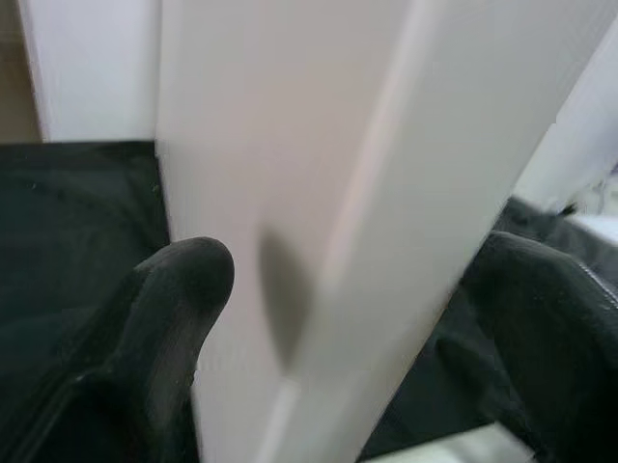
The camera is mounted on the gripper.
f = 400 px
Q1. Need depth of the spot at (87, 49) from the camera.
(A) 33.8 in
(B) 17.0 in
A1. (B) 17.0 in

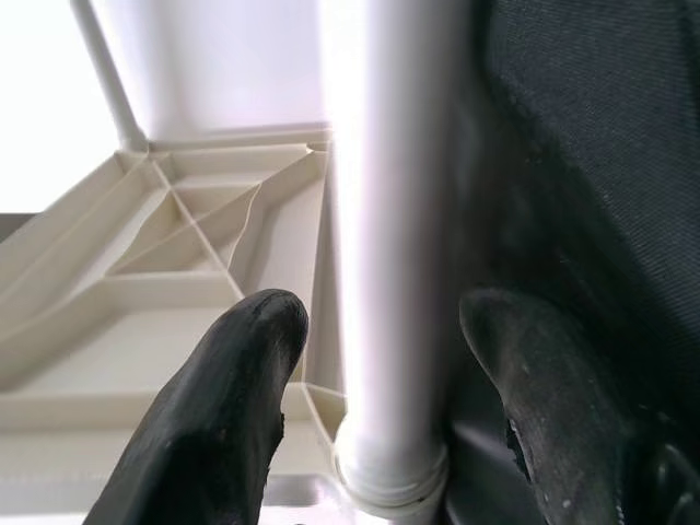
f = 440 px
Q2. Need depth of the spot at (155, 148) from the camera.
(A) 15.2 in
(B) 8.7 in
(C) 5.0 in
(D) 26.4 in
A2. (D) 26.4 in

